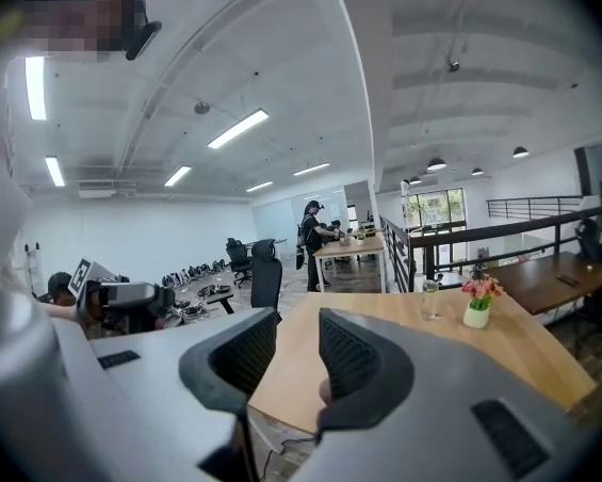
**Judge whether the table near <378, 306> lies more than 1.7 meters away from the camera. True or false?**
False.

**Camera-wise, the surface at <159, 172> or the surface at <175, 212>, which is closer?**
The surface at <159, 172>.

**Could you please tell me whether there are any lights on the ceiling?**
Yes, there are lights on the ceiling.

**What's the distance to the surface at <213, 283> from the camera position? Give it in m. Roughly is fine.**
4.1 meters.

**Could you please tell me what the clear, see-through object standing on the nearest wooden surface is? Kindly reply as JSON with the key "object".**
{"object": "glass"}

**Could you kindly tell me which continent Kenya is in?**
Africa

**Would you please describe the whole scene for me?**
This is a bright indoor workspace with white walls, long ceiling lights and several wooden tables, seen from behind a pair of dark gripper jaws. A person in dark clothes stands at a table further back, and black office chairs are nearby. On the right, a dark railing runs past the tables towards a bright window.

